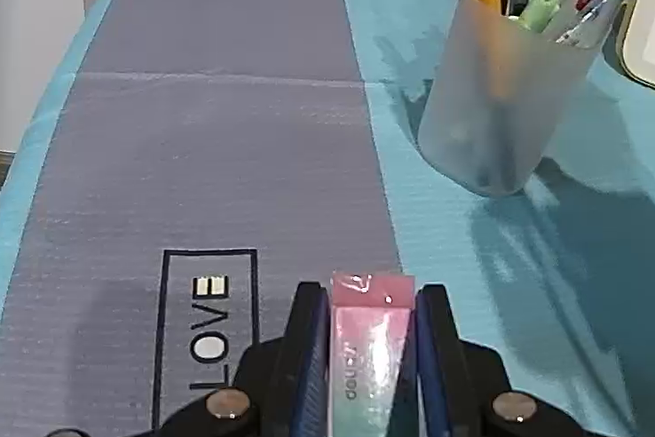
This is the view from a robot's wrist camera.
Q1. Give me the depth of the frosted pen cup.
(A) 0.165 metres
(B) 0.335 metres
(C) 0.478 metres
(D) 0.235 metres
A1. D

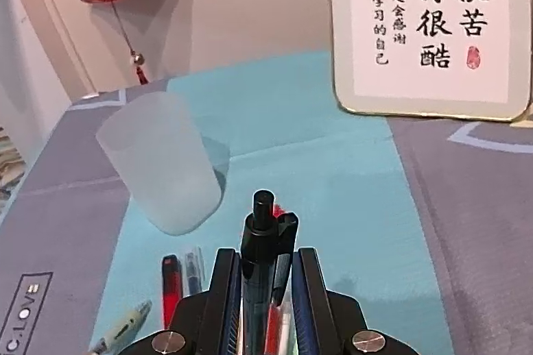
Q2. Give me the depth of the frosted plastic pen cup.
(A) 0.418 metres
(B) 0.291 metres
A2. B

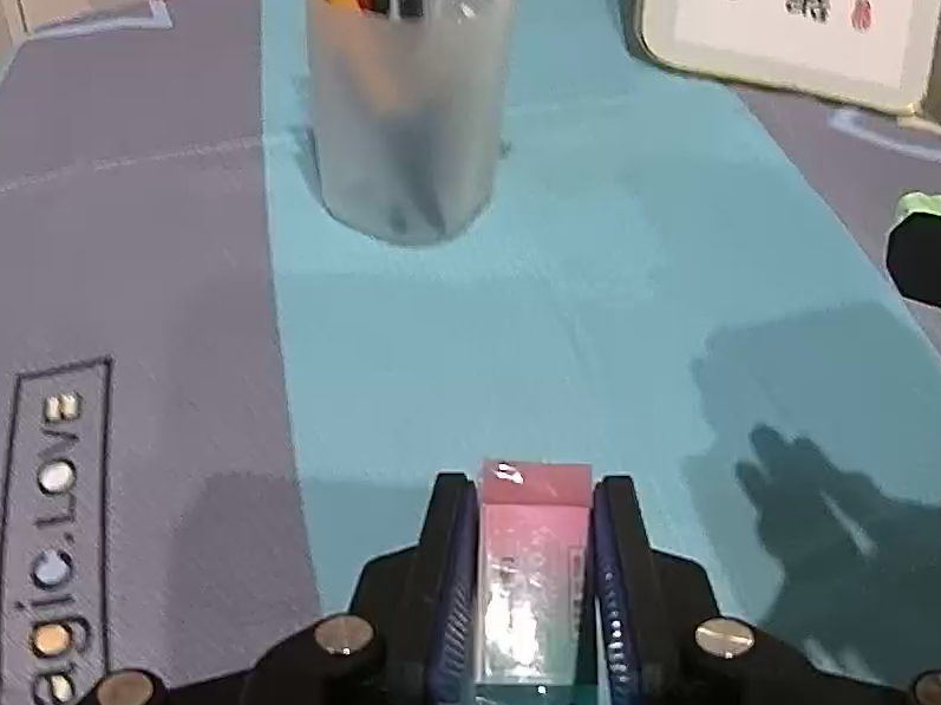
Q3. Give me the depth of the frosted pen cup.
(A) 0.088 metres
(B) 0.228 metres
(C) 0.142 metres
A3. B

